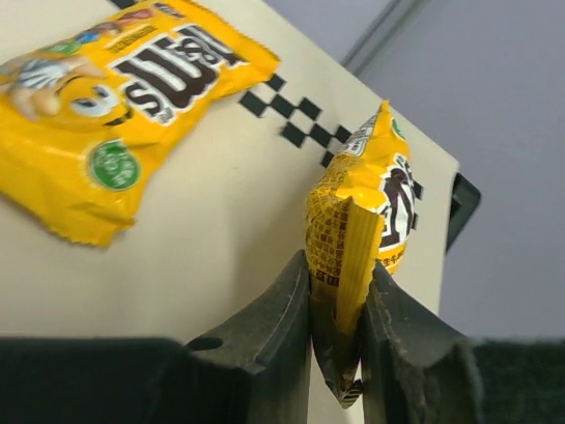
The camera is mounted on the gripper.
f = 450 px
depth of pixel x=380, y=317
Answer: about 3.4 in
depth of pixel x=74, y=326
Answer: about 5.0 in
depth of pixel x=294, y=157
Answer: about 8.4 in
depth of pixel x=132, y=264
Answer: about 5.7 in
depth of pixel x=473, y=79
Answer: about 17.9 in
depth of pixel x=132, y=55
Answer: about 6.2 in
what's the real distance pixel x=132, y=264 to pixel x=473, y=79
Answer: about 16.8 in
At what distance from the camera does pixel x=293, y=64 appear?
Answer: about 9.7 in
